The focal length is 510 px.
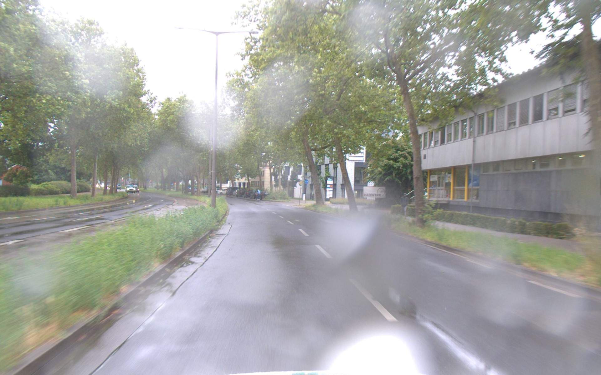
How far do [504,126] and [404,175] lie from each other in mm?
23377

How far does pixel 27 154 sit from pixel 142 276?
65196 mm

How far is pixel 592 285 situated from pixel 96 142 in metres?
57.0

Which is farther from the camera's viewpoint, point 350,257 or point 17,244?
point 17,244

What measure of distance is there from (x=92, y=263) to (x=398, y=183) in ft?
172

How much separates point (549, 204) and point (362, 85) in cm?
1455

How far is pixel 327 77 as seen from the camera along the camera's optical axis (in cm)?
2842

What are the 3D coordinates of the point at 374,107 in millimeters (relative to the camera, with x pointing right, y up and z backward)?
(4523, 4836, -33081)

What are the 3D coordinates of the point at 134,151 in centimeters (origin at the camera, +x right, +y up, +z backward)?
(-2401, 444, -7084)

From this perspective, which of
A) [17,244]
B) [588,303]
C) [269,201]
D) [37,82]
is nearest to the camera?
[588,303]

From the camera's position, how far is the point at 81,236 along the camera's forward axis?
315 inches

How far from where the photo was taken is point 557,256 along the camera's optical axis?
11.0 m

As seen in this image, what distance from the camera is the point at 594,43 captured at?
9246 millimetres

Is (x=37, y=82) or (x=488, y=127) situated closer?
(x=37, y=82)

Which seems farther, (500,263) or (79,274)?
(500,263)

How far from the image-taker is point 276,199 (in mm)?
76644

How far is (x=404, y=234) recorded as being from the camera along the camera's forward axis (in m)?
19.0

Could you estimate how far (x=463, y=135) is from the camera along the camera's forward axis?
40.4 metres

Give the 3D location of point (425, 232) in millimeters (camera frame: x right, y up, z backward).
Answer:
(4364, -1677, -18339)

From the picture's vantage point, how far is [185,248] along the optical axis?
41.3 ft

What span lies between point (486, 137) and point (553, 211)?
8870mm

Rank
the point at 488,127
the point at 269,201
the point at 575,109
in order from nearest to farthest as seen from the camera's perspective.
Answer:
1. the point at 575,109
2. the point at 488,127
3. the point at 269,201

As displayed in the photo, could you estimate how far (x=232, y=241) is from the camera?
1606 cm
